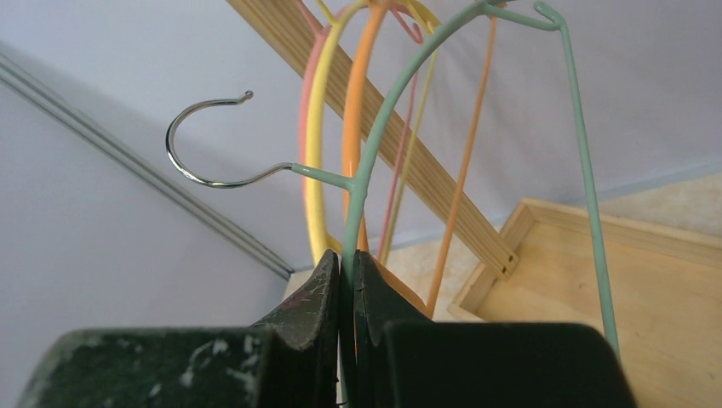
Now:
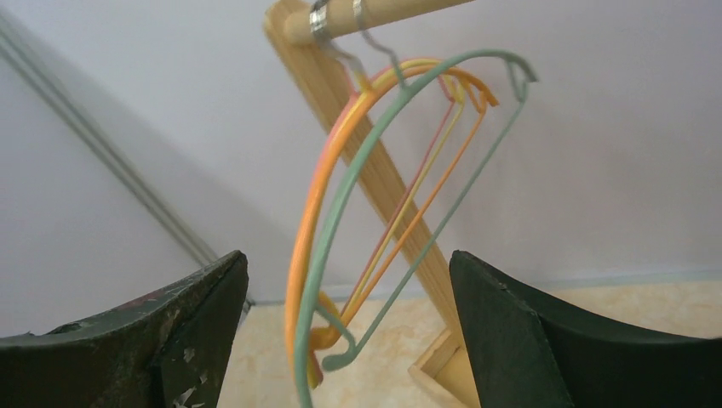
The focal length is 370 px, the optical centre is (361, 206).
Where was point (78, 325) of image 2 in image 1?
on the gripper
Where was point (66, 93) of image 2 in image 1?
[65, 102]
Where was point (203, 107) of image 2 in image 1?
[193, 87]
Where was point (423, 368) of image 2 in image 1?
[462, 305]
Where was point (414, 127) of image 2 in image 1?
[408, 59]
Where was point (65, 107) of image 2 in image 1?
[68, 117]
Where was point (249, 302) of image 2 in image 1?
[288, 270]
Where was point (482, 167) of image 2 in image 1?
[489, 87]
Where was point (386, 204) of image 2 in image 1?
[390, 148]
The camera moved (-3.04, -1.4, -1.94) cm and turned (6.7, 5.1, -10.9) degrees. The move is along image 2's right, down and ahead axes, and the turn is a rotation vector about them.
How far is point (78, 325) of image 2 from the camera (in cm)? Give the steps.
In image 1: it moves with the camera, so can't triangulate
Depth ≈ 7.8 cm
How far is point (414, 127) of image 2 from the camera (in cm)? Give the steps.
In image 1: (408, 59)
Lens distortion: small
With the camera's turn undone = (408, 59) rotated by (-6.7, -5.1, 10.9) degrees = (396, 116)
Shift in x = 396 - 414 = -18 px
Pixels from centre = 396 - 361 = 35 px
Depth = (focal length * move right - pixels from centre * move ahead) / shift = (370 * (-3.04) - 35 * (-1.94)) / (-18) = (-1124.8 - (-67.9)) / (-18) = -1056.9 / (-18) = 58.7 cm
